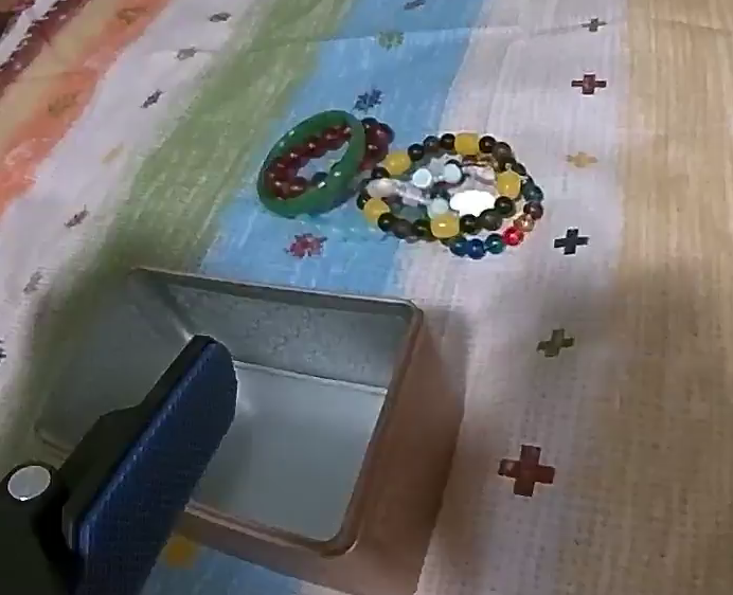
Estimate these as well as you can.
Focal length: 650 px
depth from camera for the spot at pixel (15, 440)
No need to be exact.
32 centimetres or so.
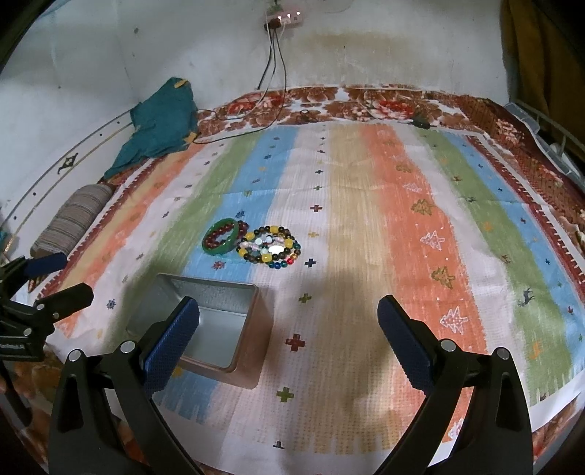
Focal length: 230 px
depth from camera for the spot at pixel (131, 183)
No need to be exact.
65 centimetres or so.
